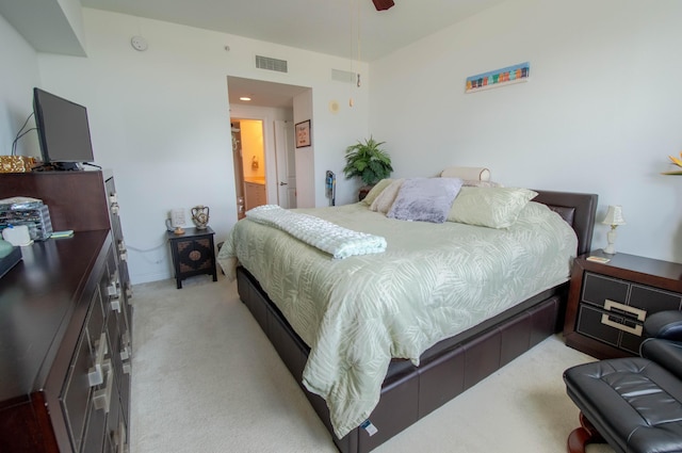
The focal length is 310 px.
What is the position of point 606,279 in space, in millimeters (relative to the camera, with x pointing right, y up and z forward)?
(1751, -351, 2035)

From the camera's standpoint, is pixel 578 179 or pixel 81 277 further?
pixel 578 179

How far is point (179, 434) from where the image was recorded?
1.56 metres

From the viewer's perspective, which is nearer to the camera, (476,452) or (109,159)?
(476,452)

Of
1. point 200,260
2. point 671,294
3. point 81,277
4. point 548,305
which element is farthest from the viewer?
point 200,260

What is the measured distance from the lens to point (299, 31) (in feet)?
11.4

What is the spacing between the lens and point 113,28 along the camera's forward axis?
9.81ft

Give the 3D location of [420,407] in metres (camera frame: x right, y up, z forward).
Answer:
(0.40, -0.92, 1.57)

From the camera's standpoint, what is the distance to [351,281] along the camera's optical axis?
1.32 m

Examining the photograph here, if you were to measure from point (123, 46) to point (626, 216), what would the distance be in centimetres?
468

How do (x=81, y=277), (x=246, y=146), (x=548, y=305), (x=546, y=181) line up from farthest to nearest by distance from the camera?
(x=246, y=146) > (x=546, y=181) > (x=548, y=305) > (x=81, y=277)

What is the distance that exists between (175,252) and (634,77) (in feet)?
13.7

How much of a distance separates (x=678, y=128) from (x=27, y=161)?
13.7 ft

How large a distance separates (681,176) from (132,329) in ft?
13.5

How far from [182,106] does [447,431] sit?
375cm

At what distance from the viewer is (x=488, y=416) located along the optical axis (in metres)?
1.66

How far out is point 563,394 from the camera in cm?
179

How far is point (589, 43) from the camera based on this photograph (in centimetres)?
240

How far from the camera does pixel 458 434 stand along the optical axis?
1551 mm

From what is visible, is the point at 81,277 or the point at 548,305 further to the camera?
the point at 548,305

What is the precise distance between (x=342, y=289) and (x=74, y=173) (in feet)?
5.59

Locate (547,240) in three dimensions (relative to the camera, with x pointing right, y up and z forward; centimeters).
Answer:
(143, -10, 214)

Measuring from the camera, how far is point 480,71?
3150 millimetres
